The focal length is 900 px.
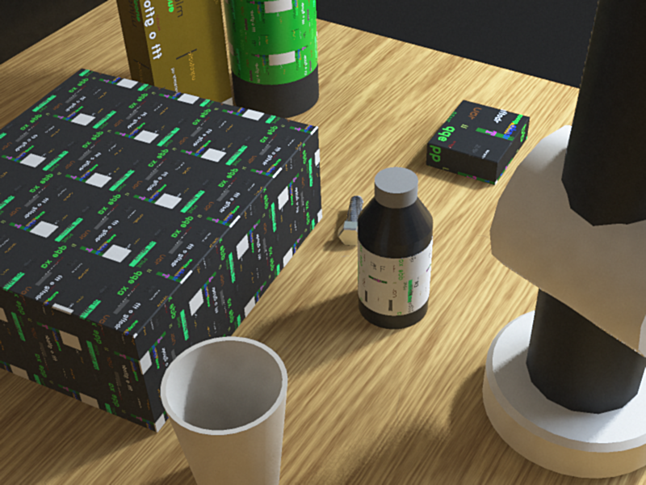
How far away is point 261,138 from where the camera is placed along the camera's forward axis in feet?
2.331

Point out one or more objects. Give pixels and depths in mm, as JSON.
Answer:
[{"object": "cup", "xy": [227, 401], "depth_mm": 574}, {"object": "bottle", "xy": [394, 252], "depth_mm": 630}, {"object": "box", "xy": [140, 232], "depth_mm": 628}, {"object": "bolt", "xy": [350, 223], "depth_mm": 747}]

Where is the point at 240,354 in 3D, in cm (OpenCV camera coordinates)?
(-5.1, 6.8, 55.2)

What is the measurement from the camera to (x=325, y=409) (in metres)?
0.625

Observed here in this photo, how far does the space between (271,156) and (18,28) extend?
19.48 inches

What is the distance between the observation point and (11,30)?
0.644 feet

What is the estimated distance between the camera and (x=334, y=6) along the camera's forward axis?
272.8 centimetres

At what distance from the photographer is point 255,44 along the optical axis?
33.52 inches

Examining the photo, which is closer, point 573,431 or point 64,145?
point 573,431

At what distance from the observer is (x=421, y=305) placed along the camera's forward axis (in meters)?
0.676

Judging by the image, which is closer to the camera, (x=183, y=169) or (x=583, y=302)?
(x=583, y=302)

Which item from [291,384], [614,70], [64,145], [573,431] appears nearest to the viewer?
[614,70]

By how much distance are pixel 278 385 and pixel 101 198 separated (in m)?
0.216

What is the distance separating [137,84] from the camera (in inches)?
30.67

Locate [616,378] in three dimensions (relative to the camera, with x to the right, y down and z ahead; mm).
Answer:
(179, 83, 551)

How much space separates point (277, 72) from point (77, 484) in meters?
0.443

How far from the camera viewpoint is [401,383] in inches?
25.20

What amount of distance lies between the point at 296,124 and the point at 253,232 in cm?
10.9
